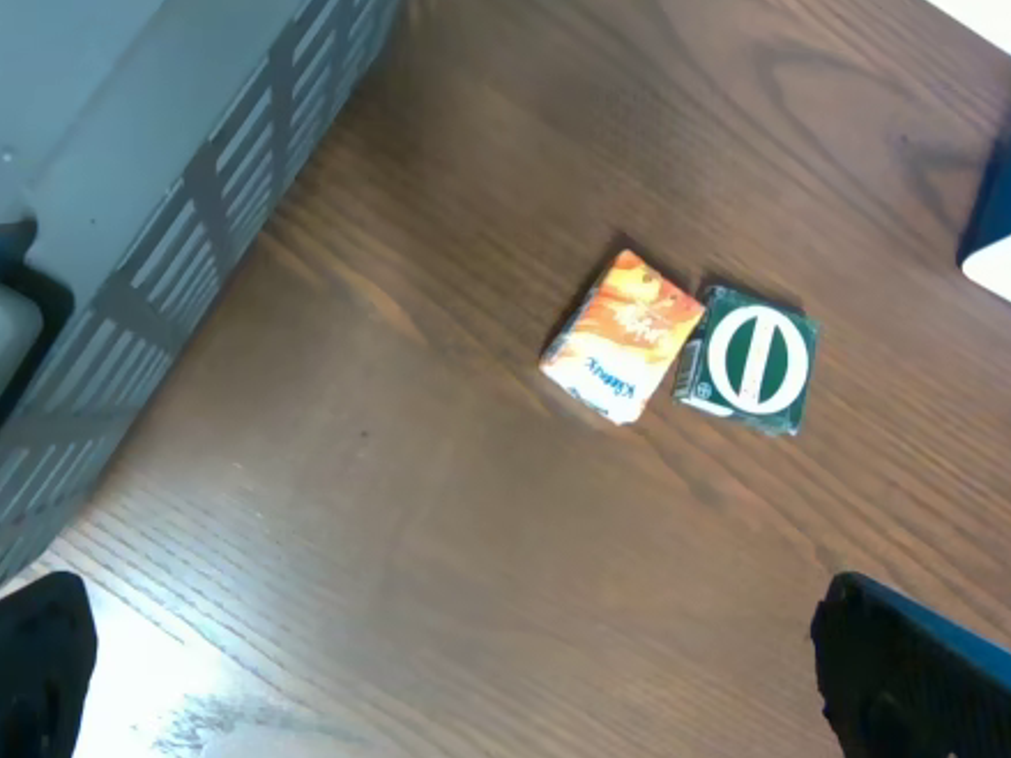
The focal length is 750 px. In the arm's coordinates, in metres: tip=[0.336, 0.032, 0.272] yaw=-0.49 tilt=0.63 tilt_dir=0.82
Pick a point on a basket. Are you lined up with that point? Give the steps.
Basket: pixel (51, 169)
Spot straight below the gripper: (336, 507)
Gap right in the picture ≈ -0.077 m
Gap up in the picture ≈ 0.085 m
Picture right, in the arm's axes = (cos(yaw), sin(yaw)) = (cos(-0.49), sin(-0.49)) = (0.882, -0.471)
Picture up, in the arm's axes = (-sin(yaw), cos(yaw)) = (0.471, 0.882)
Move = gap right · picture right + gap up · picture up = -0.077 · (0.882, -0.471) + 0.085 · (0.471, 0.882) = (-0.028, 0.111) m
New position = tip + move = (0.336, 0.032) + (-0.028, 0.111) = (0.308, 0.143) m
Length of the move = √((-0.028)² + 0.111²) = 0.114 m
Lined up (within 0.02 m)? 0.114 ≥ 0.02, so no
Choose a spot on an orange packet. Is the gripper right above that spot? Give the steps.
Orange packet: pixel (620, 335)
Spot straight below the gripper: (336, 507)
Gap right in the picture ≈ 0.134 m
Gap up in the picture ≈ 0.086 m
Picture right, in the arm's axes = (cos(yaw), sin(yaw)) = (cos(-0.49), sin(-0.49)) = (0.882, -0.471)
Picture up, in the arm's axes = (-sin(yaw), cos(yaw)) = (0.471, 0.882)
Move = gap right · picture right + gap up · picture up = 0.134 · (0.882, -0.471) + 0.086 · (0.471, 0.882) = (0.159, 0.013) m
New position = tip + move = (0.336, 0.032) + (0.159, 0.013) = (0.495, 0.045) m
Length of the move = √(0.159² + 0.013²) = 0.160 m
Lined up (within 0.02 m)? 0.160 ≥ 0.02, so no
